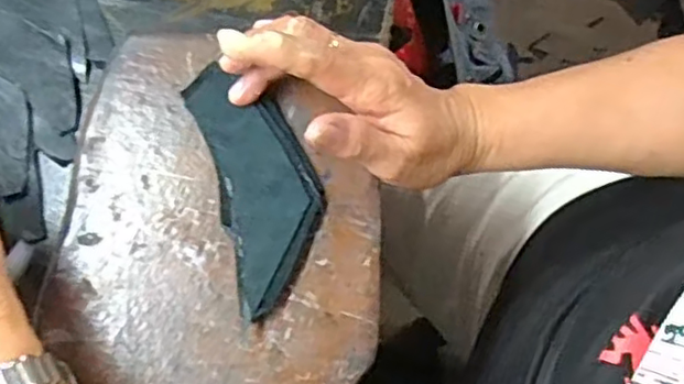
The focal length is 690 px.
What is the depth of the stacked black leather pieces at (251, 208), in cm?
37.9
